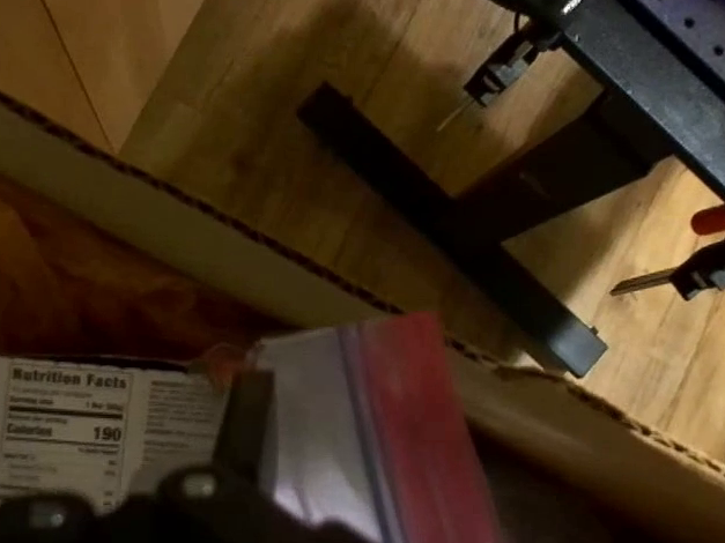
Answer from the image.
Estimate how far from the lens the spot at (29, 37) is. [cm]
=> ~69.0cm
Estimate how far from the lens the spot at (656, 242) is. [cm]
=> ~143.7cm
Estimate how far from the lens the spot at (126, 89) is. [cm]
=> ~109.4cm
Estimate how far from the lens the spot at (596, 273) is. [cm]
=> ~140.8cm
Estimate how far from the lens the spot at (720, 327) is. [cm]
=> ~144.6cm
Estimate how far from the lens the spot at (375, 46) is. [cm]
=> ~138.9cm
